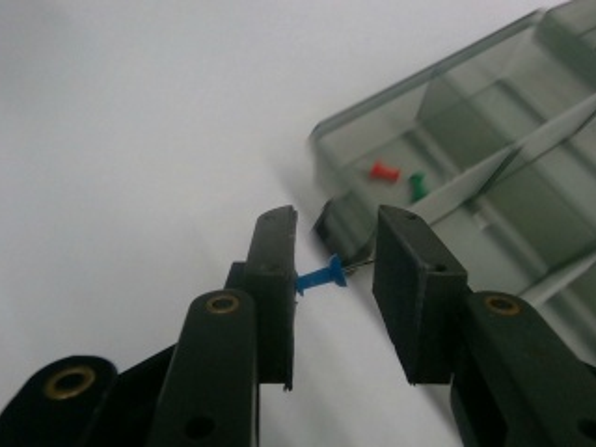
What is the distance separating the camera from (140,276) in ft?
0.59

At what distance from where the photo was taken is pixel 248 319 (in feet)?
0.22

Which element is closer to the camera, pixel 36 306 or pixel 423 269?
pixel 423 269

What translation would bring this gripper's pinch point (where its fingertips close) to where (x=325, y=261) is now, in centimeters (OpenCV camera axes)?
(0.3, 1.1, 6.8)

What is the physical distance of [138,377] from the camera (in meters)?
0.06

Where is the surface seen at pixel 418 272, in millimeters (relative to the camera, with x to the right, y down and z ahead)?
(22, 9, 75)

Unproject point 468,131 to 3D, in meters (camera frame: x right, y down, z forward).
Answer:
(0.075, -0.040, 0.176)

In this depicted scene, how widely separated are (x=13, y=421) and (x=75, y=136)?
0.19 m

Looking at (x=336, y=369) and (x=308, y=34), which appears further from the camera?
(x=308, y=34)

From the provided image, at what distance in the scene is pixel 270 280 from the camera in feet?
0.25

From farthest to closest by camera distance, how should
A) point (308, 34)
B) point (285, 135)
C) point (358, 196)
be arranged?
point (308, 34) → point (285, 135) → point (358, 196)

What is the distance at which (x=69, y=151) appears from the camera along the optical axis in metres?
0.20

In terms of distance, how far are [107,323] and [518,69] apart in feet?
0.79

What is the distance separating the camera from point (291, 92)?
21.8cm

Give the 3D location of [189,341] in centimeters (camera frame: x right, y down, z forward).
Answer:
(-1.7, 1.8, 6.2)

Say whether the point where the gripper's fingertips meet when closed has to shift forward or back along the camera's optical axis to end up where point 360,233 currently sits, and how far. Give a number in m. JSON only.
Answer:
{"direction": "forward", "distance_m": 0.040}

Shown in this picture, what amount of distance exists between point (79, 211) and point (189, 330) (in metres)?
0.16

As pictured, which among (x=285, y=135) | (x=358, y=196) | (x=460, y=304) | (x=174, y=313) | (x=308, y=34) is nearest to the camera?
(x=460, y=304)

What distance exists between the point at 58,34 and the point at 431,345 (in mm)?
268

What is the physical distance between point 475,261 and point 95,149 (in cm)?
19.1

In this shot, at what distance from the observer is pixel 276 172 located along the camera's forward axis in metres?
0.20

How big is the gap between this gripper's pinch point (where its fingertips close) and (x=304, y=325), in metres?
0.07

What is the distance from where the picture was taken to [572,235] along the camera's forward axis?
0.569 ft

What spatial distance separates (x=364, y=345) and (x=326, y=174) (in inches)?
2.82

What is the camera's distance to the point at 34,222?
190 millimetres

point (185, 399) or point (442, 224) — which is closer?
point (185, 399)

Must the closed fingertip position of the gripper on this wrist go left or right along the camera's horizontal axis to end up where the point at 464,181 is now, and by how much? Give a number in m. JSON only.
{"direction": "right", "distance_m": 0.055}
